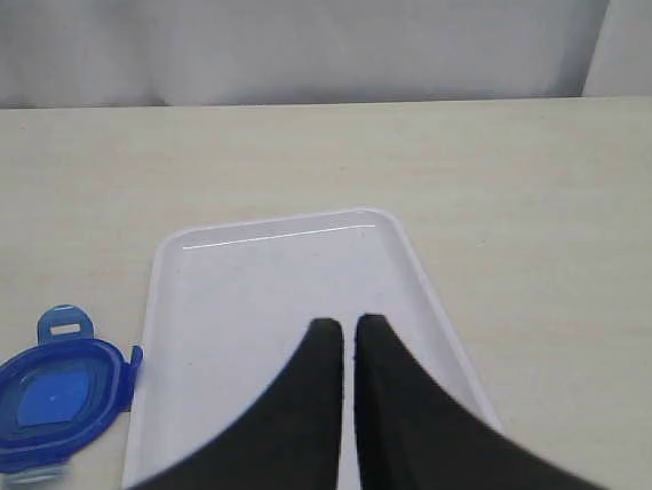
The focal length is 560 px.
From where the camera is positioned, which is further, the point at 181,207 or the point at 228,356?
the point at 181,207

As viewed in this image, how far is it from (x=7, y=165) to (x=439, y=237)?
45.2 centimetres

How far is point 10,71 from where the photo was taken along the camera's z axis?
70.0 centimetres

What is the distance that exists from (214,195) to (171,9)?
267mm

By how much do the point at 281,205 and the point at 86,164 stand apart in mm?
228

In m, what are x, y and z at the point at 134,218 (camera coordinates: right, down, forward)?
(-0.170, -0.024, 0.503)

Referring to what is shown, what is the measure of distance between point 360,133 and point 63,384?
40.9 cm

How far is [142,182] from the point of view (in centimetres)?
55.5

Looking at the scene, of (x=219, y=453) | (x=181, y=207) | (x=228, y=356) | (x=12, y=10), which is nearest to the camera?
(x=219, y=453)

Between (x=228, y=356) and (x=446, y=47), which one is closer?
(x=228, y=356)

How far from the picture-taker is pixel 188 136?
63.7cm

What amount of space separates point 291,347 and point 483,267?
163mm

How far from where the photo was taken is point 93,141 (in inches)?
25.03

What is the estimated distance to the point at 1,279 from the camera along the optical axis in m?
0.439

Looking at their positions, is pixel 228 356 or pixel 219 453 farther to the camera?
pixel 228 356

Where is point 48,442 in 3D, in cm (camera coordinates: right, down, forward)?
(-14.6, 10.4, 30.5)

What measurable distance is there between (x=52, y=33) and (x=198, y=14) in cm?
17.8

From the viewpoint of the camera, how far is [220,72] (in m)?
0.697

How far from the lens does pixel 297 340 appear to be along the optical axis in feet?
1.228

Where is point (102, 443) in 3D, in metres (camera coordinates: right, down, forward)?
(-0.124, 0.110, 0.319)

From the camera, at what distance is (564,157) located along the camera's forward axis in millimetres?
570

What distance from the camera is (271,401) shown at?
0.082 metres

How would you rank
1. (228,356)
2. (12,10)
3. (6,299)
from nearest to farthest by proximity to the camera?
1. (228,356)
2. (6,299)
3. (12,10)
